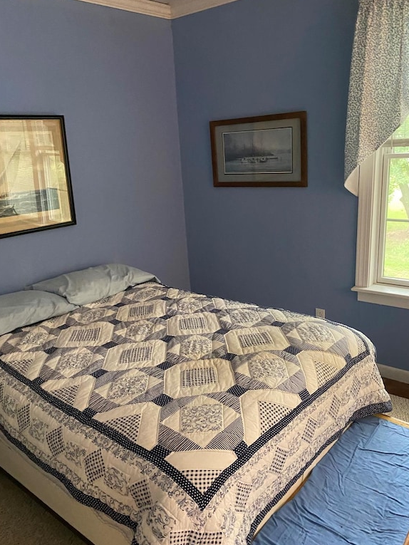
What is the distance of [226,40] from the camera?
130 inches

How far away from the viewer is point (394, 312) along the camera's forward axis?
2.95 meters

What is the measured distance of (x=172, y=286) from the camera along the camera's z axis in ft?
12.9

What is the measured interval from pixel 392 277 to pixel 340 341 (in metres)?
1.07

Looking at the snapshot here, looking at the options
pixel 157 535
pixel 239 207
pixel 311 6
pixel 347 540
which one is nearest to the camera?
pixel 157 535

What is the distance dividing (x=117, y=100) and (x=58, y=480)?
8.46ft

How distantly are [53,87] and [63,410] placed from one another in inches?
83.8

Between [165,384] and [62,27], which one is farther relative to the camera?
[62,27]

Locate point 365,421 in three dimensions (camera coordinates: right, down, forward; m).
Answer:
(0.76, 0.70, 2.18)

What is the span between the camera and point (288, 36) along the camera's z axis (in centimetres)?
302

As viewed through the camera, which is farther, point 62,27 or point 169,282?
point 169,282

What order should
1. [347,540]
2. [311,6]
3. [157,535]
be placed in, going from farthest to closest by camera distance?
[311,6], [347,540], [157,535]

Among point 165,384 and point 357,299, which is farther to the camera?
point 357,299

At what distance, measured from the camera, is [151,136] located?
11.9ft

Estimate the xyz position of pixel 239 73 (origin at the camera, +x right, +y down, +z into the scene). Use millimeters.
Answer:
(247, -1396, 3310)

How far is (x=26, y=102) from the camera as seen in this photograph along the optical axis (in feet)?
9.40

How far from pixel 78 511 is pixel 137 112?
2.72 m

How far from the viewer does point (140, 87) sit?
11.5 ft

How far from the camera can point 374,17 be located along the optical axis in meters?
2.52

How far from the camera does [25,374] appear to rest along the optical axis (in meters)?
2.04

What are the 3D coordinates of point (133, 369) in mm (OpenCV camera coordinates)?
(-303, 415, 1999)

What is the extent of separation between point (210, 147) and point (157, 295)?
1.35 m

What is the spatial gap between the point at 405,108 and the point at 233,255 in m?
1.64
